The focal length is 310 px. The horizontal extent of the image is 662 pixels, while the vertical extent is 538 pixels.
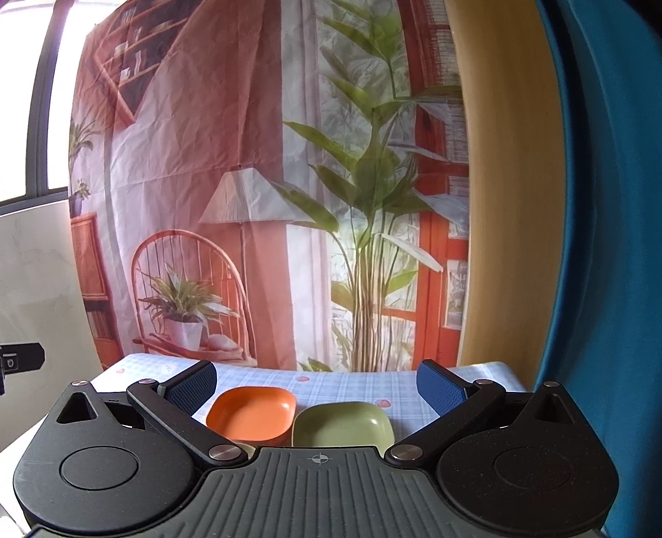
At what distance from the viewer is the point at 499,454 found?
0.05m

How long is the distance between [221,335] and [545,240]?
0.83 metres

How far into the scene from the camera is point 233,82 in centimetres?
59.1

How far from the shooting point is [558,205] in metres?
0.52

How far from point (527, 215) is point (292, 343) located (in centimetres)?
62.7

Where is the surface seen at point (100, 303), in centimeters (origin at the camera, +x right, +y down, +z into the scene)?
(-78.9, 4.7, 90.2)

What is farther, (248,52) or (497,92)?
(248,52)

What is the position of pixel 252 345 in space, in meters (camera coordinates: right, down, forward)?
(-0.179, 0.145, 0.781)

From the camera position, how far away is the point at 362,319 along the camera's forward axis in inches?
27.08

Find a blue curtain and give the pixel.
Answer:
(612,248)

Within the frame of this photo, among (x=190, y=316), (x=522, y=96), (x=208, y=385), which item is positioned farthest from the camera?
(x=190, y=316)

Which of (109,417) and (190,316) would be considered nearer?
(109,417)

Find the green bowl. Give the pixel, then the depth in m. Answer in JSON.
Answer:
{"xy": [344, 424], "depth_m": 0.477}

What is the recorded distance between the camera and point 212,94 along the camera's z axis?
610 mm

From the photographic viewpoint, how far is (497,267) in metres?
0.60

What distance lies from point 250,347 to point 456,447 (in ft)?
2.52

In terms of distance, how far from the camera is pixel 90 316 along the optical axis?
94.0cm

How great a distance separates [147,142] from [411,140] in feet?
2.25

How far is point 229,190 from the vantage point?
67.2 cm

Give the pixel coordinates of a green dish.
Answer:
[246, 449]

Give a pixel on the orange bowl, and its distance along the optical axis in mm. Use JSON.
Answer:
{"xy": [252, 411], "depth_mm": 519}
